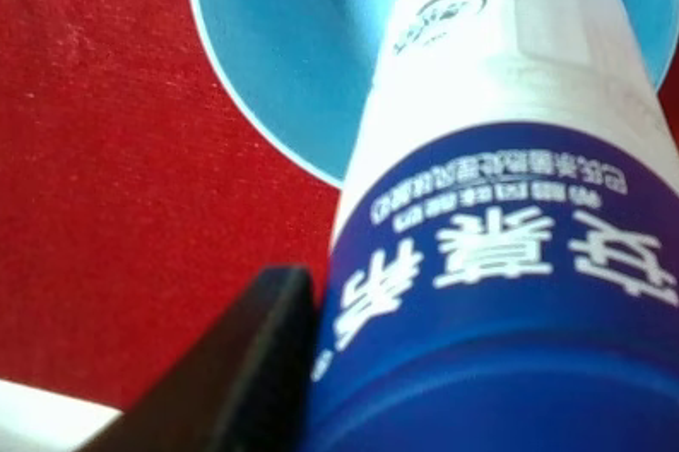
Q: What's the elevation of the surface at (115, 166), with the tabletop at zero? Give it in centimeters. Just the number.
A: 0.0
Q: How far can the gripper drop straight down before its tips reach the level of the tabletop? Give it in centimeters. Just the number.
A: 17.9
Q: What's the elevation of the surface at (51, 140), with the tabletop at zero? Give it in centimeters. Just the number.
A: 0.0
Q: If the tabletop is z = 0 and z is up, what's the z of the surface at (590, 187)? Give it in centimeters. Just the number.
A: 18.9
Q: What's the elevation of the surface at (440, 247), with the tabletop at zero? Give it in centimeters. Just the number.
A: 19.9
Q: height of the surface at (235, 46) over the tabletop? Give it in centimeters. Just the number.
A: 5.1
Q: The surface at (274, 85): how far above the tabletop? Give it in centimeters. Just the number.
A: 4.6
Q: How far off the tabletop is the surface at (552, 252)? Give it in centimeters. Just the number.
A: 20.0
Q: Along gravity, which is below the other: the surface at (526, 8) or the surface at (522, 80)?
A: surface at (526, 8)
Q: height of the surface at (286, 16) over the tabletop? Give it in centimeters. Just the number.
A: 2.6
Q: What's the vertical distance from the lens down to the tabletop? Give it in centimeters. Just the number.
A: 27.9
